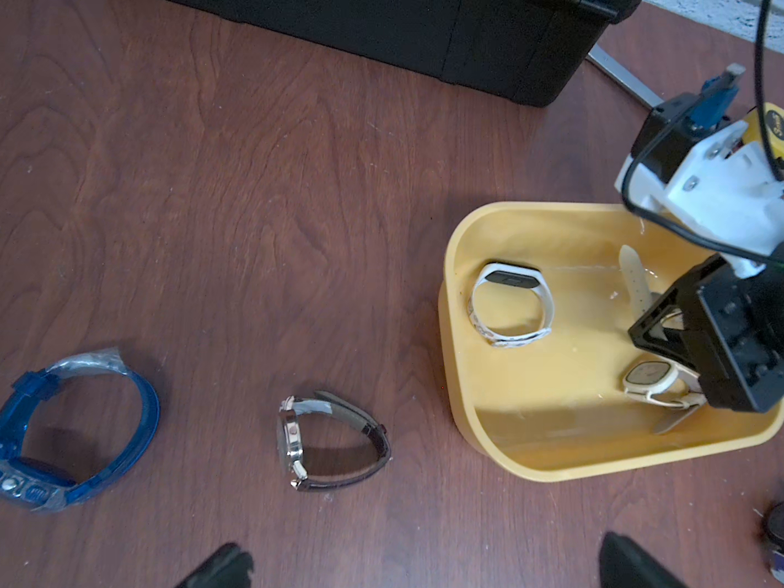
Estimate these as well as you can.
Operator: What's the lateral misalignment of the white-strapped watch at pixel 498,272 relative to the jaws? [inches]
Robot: 2.0 to the right
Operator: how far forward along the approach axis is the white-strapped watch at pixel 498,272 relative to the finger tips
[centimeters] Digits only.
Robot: 21.3
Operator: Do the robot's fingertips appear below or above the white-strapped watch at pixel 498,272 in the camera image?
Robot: below
